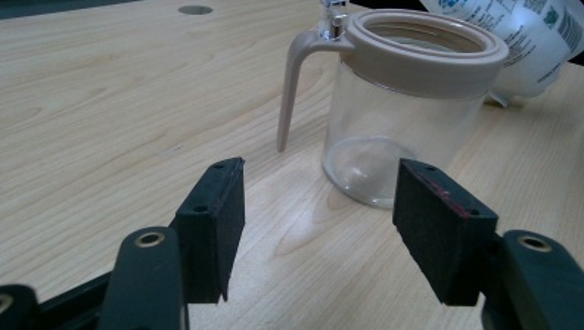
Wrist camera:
Measured from the camera, the spot at pixel (578, 152) is 10.1 inches away.
Of the spot at pixel (286, 229) and the spot at pixel (432, 95), the shallower in depth is the spot at pixel (432, 95).
From the camera's viewpoint, the closer of the spot at pixel (301, 137) and the spot at pixel (68, 226) is the spot at pixel (68, 226).
The camera sees the spot at pixel (129, 133) at a depth of 8.9 inches.
The camera's distance to the spot at pixel (539, 204) comes out to 8.1 inches.
The Euclidean distance from the spot at pixel (301, 137) to the spot at pixel (578, 152) measures 8.8 inches.
The spot at pixel (68, 226) and the spot at pixel (539, 204) are 11.0 inches apart.
